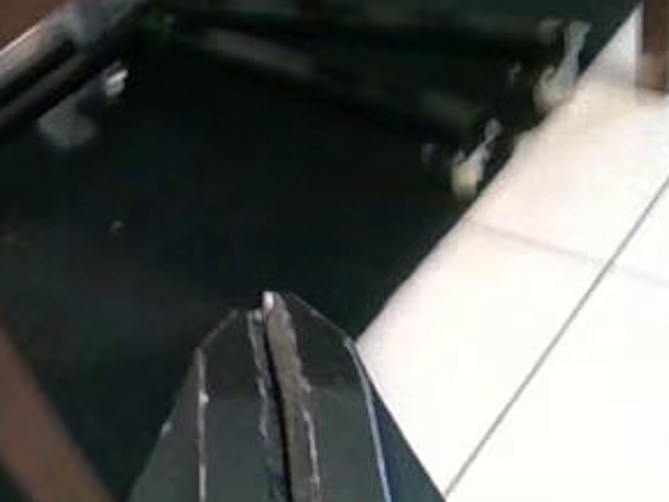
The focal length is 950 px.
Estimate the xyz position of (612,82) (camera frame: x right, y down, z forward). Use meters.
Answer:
(0.341, -0.212, 1.237)

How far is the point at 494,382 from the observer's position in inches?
37.84

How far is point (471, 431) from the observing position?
92.9 centimetres

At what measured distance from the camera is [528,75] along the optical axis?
3.870ft

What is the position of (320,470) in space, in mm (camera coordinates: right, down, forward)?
(-1, 18, 79)

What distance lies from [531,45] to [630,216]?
0.231m

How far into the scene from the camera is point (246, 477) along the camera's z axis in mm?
78

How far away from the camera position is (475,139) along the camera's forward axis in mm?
1084

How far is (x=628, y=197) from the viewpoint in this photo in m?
1.097

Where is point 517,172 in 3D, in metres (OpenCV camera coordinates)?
(0.211, -0.093, 1.156)

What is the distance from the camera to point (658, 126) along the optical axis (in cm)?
116.8

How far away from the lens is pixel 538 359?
97.3 cm

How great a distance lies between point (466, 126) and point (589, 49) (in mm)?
313

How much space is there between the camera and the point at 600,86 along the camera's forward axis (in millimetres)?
1237

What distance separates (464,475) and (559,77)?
52.3 centimetres

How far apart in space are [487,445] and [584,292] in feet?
0.676

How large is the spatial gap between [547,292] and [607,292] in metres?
0.057

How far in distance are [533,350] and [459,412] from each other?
0.101m
